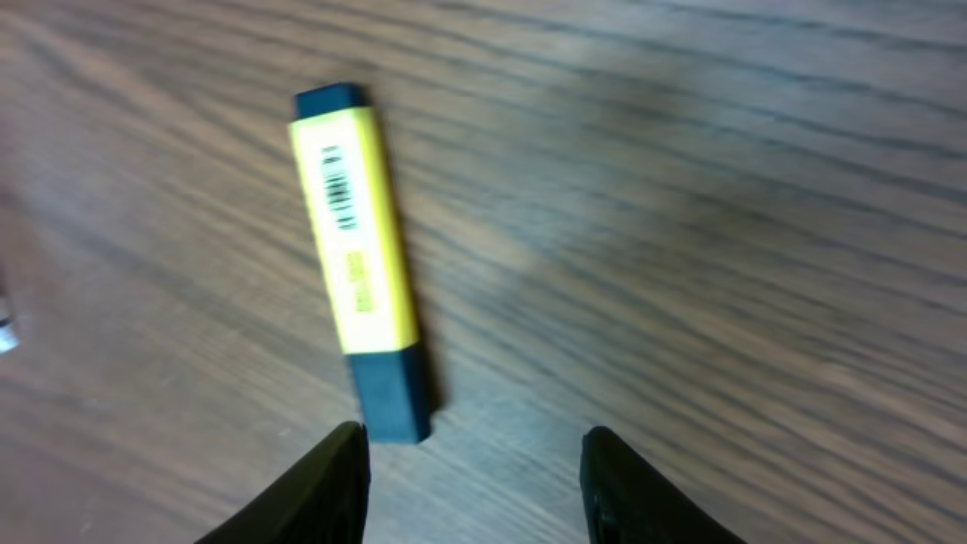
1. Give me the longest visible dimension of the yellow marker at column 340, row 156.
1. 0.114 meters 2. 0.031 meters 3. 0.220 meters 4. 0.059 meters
1
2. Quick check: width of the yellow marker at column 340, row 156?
0.025 meters
